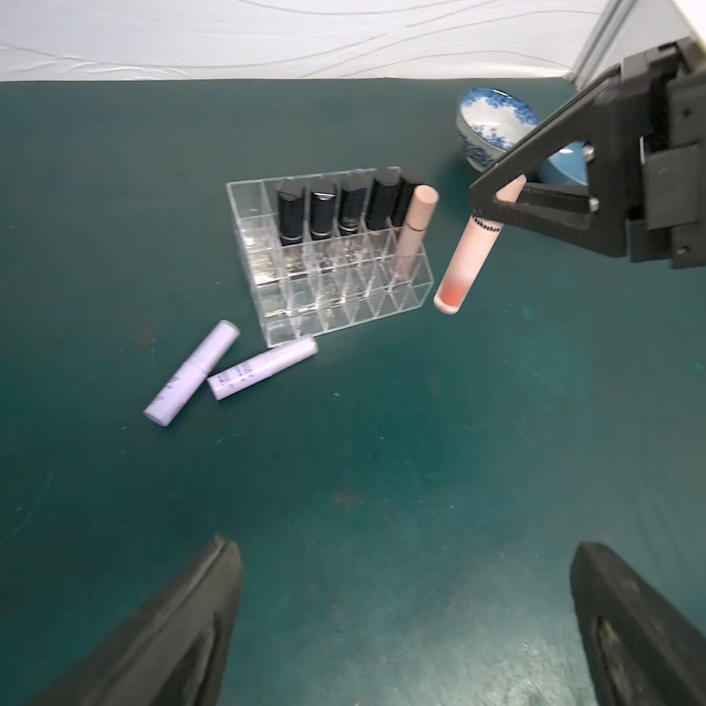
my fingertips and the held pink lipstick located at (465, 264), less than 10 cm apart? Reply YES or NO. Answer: NO
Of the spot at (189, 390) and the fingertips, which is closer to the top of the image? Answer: the spot at (189, 390)
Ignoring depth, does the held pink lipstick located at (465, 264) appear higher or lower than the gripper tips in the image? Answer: higher
